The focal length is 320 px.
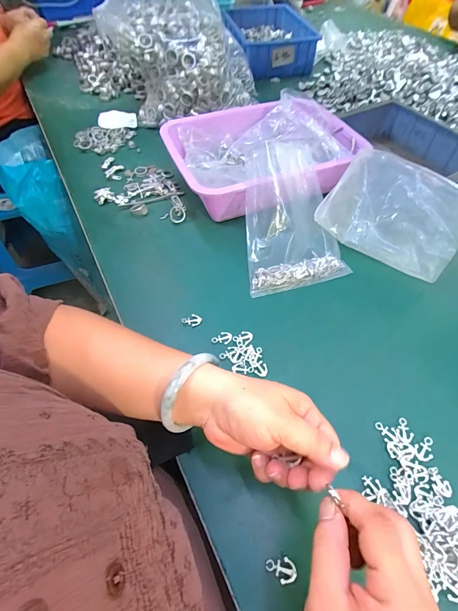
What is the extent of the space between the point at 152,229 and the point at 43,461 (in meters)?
0.380

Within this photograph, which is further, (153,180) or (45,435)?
(153,180)

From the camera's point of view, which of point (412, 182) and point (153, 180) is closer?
point (412, 182)

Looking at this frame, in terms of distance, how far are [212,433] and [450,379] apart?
0.931 ft

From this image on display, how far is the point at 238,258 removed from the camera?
0.453m

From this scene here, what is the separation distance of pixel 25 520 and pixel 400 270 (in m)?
0.468

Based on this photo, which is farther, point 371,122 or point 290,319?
point 371,122

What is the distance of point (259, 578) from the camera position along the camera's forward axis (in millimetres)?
265

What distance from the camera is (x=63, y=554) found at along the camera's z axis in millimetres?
158

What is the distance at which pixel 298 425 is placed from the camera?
0.227m

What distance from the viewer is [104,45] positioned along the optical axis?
802 mm

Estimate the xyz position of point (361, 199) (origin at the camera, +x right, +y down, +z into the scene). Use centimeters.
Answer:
(19.0, -15.2, 44.4)

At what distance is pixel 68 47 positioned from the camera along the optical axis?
2.908 feet

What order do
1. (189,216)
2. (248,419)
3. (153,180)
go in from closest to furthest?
(248,419)
(189,216)
(153,180)

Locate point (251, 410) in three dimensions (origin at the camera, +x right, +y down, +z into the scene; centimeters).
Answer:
(1.6, 7.4, 22.9)

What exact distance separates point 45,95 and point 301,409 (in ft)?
2.952

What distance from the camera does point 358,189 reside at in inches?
17.51

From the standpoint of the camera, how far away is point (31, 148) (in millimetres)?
841

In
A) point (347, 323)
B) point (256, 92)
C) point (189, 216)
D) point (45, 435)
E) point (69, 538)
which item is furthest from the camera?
point (256, 92)

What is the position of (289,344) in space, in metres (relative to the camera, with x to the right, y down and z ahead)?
(0.075, 0.046, 0.386)

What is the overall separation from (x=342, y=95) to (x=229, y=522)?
0.866 m

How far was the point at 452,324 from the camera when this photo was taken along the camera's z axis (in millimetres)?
393
